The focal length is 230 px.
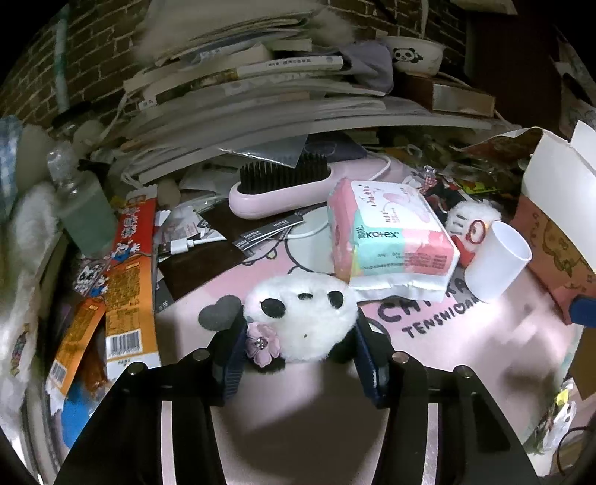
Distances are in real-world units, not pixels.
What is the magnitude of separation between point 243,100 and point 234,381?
9.63 inches

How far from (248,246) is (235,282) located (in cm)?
3.2

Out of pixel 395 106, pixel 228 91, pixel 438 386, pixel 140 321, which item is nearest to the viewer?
pixel 438 386

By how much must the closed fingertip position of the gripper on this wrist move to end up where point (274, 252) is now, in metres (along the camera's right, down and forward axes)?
(-0.017, -0.037, 0.044)

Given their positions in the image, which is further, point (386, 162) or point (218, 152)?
point (386, 162)

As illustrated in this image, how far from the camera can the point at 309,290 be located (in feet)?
0.366

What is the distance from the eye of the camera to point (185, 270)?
0.515 feet

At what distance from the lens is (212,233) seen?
0.606ft

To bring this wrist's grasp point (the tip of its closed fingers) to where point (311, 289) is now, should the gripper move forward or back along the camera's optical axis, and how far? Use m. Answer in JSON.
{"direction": "back", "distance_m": 0.019}

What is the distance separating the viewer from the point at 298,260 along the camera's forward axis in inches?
6.67

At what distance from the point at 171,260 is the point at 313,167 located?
0.471 feet

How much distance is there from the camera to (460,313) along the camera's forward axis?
0.431 ft

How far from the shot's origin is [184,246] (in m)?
0.167

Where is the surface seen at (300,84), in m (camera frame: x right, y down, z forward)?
(0.003, -0.188, 0.203)

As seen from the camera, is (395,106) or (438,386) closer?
(438,386)

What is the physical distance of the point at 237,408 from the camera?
3.78 inches

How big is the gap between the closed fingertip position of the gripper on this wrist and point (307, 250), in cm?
5.9

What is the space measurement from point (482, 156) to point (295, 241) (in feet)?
0.840

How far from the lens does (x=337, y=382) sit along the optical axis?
107 millimetres

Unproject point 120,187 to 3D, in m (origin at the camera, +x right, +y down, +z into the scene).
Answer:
(-0.189, -0.071, 0.183)

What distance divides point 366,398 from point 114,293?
0.556 feet

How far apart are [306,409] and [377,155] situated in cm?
25.9

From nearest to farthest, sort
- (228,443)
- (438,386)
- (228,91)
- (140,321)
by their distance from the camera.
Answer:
(438,386) < (228,443) < (140,321) < (228,91)

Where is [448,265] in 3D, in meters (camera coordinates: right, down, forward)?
(0.087, 0.006, 0.111)

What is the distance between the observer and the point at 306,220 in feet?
0.653

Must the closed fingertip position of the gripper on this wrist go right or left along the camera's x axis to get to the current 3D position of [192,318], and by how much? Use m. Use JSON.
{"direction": "left", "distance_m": 0.068}

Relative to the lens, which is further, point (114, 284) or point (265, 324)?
point (114, 284)
